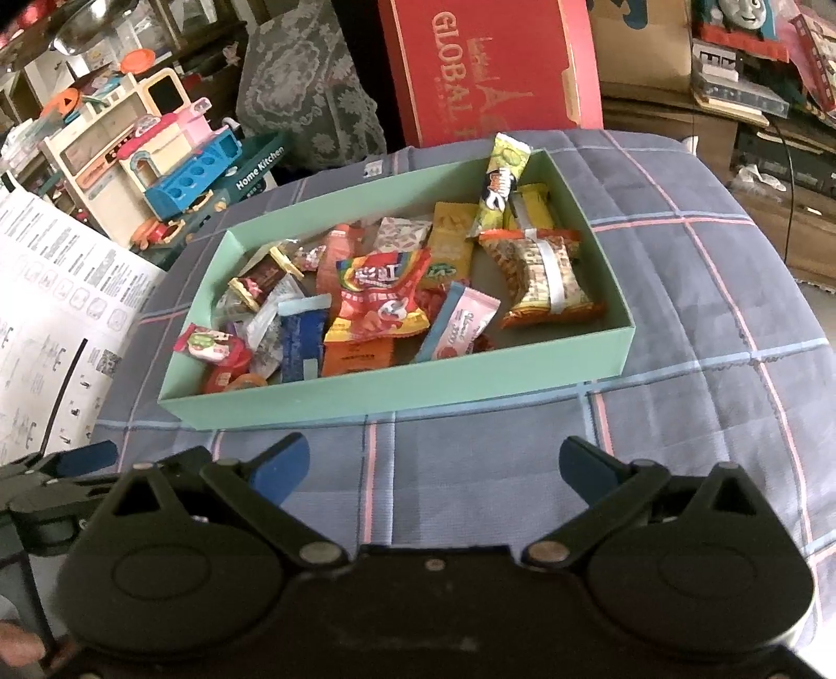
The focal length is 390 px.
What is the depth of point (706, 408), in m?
0.226
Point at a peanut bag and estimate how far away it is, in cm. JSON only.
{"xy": [544, 280], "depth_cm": 26.1}
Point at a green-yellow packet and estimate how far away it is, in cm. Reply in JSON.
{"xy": [502, 178], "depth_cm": 34.2}
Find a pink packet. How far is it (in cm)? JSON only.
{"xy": [460, 327], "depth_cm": 27.2}
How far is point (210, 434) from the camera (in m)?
0.315
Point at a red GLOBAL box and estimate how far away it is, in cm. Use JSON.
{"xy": [486, 68], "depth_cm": 50.5}
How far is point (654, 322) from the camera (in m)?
0.276
